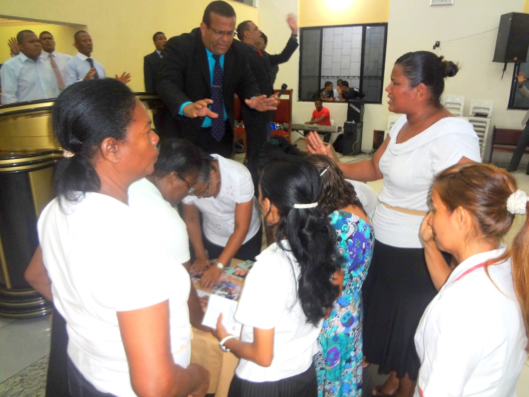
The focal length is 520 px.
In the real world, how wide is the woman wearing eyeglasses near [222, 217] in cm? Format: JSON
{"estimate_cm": 39}
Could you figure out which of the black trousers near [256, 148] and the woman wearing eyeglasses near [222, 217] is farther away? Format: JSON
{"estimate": "black trousers"}
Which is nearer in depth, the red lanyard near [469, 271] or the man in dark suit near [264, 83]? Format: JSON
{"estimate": "red lanyard"}
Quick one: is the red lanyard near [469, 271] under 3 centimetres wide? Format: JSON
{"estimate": true}
